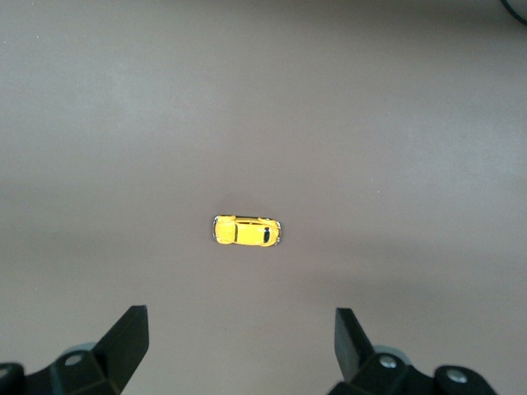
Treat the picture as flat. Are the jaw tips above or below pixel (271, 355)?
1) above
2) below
1) above
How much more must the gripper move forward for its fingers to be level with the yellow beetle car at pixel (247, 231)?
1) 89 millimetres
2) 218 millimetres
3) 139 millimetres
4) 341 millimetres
4) 341 millimetres
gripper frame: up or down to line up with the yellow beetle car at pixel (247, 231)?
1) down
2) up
1) down
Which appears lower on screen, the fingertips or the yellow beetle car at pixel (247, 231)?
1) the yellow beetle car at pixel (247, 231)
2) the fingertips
2) the fingertips
